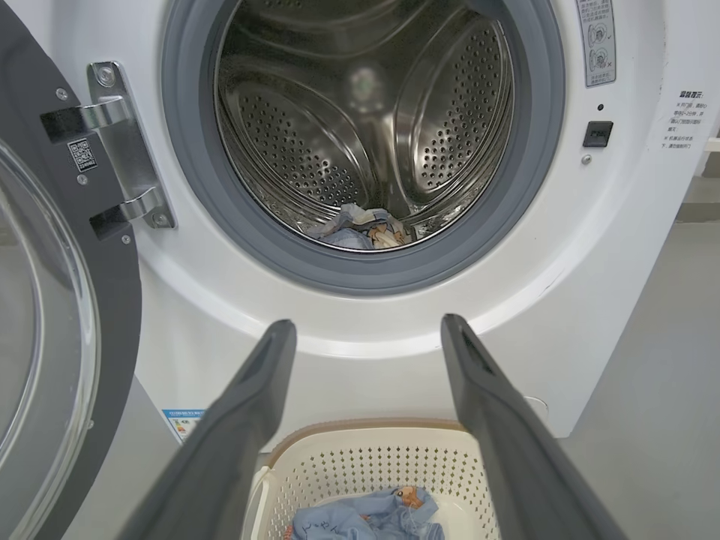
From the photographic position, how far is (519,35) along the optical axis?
253 millimetres

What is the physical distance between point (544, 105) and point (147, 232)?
358mm

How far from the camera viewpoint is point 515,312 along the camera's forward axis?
376 mm

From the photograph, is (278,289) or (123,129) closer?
(123,129)

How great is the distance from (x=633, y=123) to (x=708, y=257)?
943 mm

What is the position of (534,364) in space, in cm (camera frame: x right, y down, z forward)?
(20.3, 11.0, 42.1)

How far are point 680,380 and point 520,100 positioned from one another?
0.62 m

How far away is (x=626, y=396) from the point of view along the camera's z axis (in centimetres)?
58.4

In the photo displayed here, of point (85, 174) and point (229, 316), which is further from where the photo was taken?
point (229, 316)

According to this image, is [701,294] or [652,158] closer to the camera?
[652,158]

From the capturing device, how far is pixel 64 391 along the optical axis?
0.20 m

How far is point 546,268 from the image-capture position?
35.9 cm

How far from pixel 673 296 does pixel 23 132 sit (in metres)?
1.09

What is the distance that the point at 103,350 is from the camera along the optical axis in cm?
27.8

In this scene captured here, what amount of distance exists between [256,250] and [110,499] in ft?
1.44

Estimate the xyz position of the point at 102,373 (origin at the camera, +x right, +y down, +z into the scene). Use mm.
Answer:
(-191, 77, 277)

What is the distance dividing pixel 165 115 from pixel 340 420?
391 millimetres

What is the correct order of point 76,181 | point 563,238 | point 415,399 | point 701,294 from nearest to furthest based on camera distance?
point 76,181 < point 563,238 < point 415,399 < point 701,294

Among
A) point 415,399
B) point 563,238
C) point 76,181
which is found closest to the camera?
point 76,181

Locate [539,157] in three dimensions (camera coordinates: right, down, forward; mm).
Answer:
(152, -96, 301)

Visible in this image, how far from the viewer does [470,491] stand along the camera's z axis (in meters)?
0.45

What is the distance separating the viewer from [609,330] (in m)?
0.39

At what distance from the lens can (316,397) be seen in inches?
17.83
